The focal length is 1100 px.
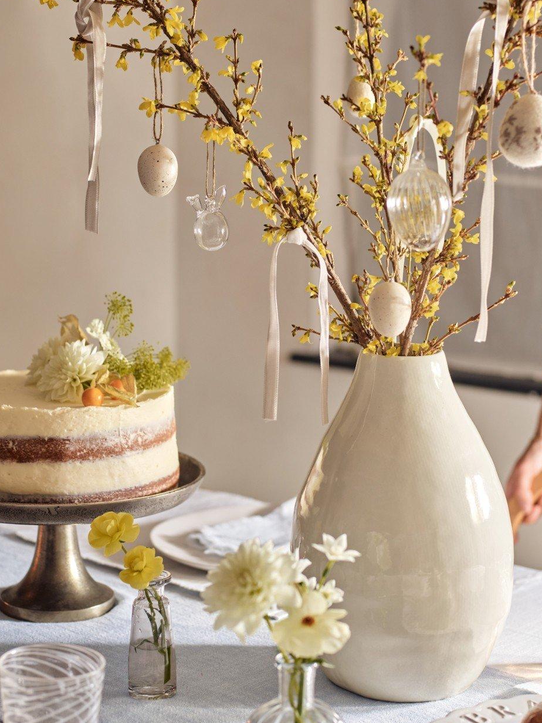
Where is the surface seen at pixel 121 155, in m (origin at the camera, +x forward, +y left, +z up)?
(3.32, 0.46, 0.63)

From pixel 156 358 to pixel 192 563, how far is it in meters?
0.25

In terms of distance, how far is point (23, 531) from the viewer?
151 centimetres

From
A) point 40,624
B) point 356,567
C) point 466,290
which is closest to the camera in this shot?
point 356,567

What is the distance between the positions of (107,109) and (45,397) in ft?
7.07

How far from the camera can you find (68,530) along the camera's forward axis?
124 centimetres

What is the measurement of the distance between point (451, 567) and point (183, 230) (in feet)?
8.86

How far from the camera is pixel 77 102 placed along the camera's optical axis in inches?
124

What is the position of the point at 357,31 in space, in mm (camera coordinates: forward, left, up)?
(1216, -97, 369)

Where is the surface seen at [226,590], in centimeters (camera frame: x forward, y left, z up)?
(74, 3, -15)

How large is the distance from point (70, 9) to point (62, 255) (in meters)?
0.71

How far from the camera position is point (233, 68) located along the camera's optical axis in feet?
3.04

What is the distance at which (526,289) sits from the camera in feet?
9.30

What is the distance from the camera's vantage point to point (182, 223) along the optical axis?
3.54m

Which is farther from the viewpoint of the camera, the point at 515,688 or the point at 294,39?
the point at 294,39

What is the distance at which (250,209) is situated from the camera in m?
3.26

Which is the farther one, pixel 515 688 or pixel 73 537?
pixel 73 537

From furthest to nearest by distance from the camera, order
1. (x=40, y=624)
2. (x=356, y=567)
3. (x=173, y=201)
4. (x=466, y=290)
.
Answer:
(x=173, y=201) → (x=466, y=290) → (x=40, y=624) → (x=356, y=567)

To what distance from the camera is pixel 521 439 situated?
2830 millimetres

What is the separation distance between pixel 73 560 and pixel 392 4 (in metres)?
2.23

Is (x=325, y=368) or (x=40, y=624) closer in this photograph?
(x=325, y=368)

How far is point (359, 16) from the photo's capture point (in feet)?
3.04

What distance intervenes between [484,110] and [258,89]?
7.6 inches
